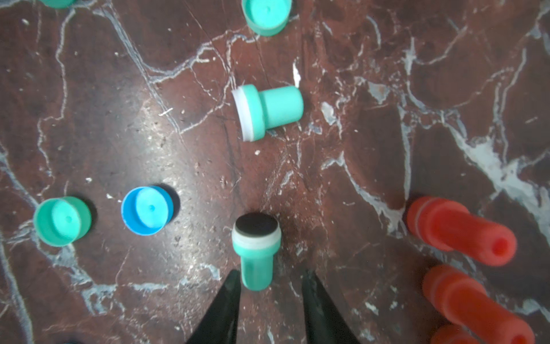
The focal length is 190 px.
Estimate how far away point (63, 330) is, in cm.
12.4
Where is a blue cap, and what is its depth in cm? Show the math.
Location: (147, 204)
Edges: (128, 227), (165, 190)
Span in pixels = √((165 − 128)² + (227 − 190)²) = 52 px
Physical span ≈ 2.9 cm
Depth = focal length × physical span / span in pixels = 190 × 2.9 / 52 = 10.6 cm
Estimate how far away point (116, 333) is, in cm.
12.4
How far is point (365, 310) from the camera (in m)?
0.12
